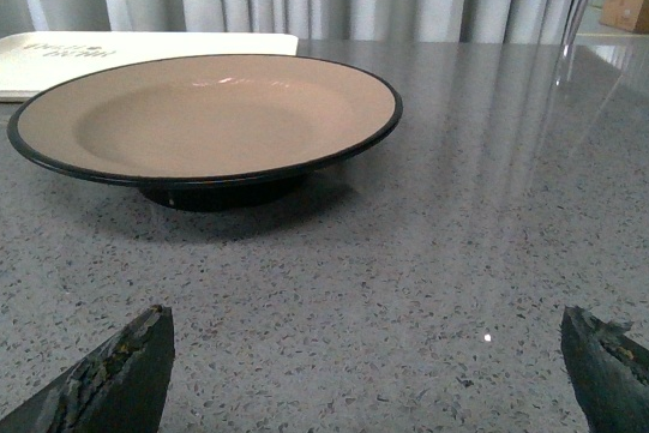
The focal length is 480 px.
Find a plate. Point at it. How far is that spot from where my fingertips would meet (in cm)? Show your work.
Where the fingertips would meet: at (355, 320), depth ≈ 10.0 cm
Plate: at (205, 118), depth ≈ 34.4 cm
Forward = object depth − fingertip depth = 34.4 − 10.0 = 24.4 cm
Right of the fingertips ≈ -8.9 cm
Down from the fingertips ≈ -9.1 cm
Straight-line distance = √(forward² + right² + down²) = √(24.4² + (-8.9)² + (-9.1)²) = 27.5 cm
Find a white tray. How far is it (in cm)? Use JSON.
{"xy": [5, 56], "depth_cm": 57.7}
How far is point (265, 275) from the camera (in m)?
0.217
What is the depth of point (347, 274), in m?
0.219
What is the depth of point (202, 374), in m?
0.166
